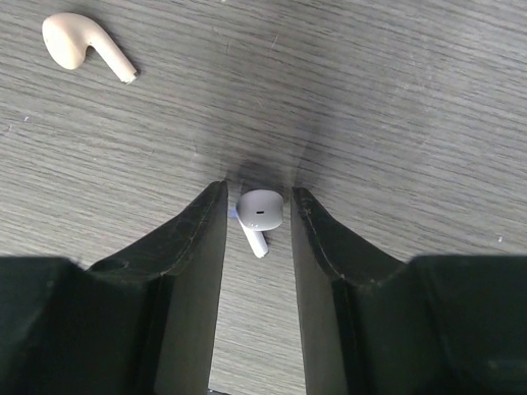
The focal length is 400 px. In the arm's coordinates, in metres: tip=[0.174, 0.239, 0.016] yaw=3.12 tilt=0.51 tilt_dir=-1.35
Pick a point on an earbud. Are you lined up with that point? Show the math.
Earbud: at (259, 207)
Going straight down, the gripper lands at: (257, 198)
Offset right in the picture ≈ 0.001 m
Offset up in the picture ≈ -0.002 m
Picture right, in the arm's axes = (cos(yaw), sin(yaw)) = (cos(3.12), sin(3.12)) = (-1.000, 0.022)
Picture up, in the arm's axes = (-sin(yaw), cos(yaw)) = (-0.022, -1.000)
Move = offset right × picture right + offset up × picture up = 0.001 × (-1.000, 0.022) + (-0.002) × (-0.022, -1.000) = (-0.001, 0.002) m
Goal = tip + move = (0.174, 0.239) + (-0.001, 0.002) = (0.173, 0.241) m
Length of the move = √((-0.001)² + 0.002²) = 0.002 m
Lined up (within 0.02 m)? 0.002 < 0.02, so yes
